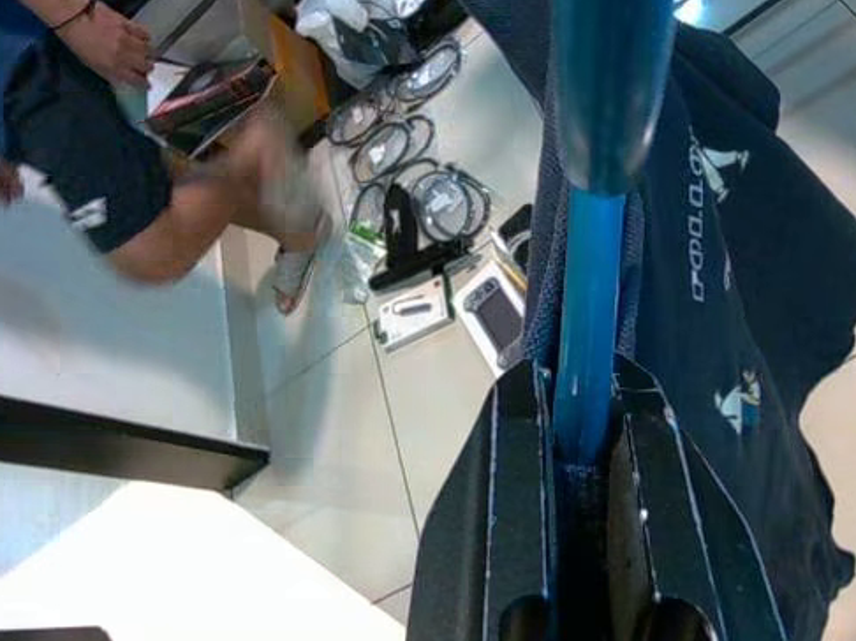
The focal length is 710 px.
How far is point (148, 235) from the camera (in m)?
1.053
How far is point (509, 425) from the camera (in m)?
0.083
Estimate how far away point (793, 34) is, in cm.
114.1
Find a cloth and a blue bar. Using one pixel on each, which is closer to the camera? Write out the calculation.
Cloth: at (71, 131), depth ~ 95.8 cm
Blue bar: at (583, 395), depth ~ 8.5 cm
Comparison: 8.5 < 95.8
Closer to the camera: blue bar
